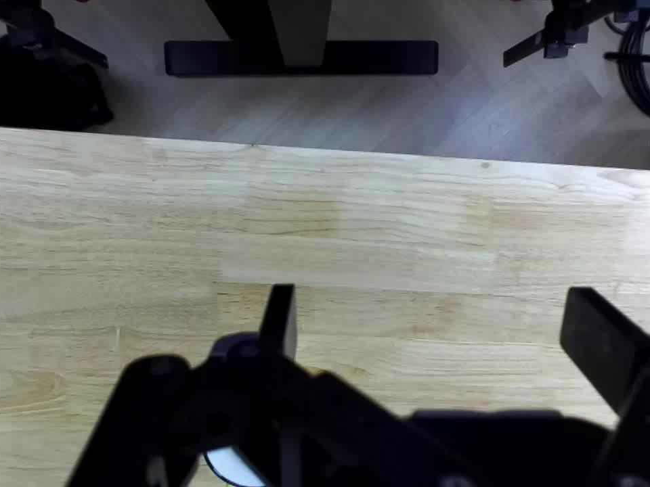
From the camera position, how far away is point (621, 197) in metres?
0.504

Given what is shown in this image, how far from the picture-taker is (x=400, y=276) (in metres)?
0.510

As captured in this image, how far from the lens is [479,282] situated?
514 millimetres

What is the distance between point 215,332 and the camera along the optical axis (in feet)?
1.683

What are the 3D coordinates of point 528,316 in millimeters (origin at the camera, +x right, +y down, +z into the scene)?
(216, 78, 522)

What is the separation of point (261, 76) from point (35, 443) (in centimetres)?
90.2

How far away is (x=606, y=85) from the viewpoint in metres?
1.215

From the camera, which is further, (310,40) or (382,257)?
(310,40)

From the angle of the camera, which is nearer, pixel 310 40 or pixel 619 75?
pixel 310 40

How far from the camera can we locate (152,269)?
1.643 feet

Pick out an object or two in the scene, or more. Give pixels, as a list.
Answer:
- cup (233, 469)

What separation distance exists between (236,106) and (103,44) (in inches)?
13.06

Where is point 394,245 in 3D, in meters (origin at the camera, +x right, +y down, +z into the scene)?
(0.071, 0.002, 0.504)

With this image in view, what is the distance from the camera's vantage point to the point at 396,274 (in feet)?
1.671

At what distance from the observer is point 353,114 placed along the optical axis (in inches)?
46.96

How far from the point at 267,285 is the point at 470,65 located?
35.81 inches

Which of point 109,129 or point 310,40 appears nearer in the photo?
point 310,40

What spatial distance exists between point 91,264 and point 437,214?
348 mm
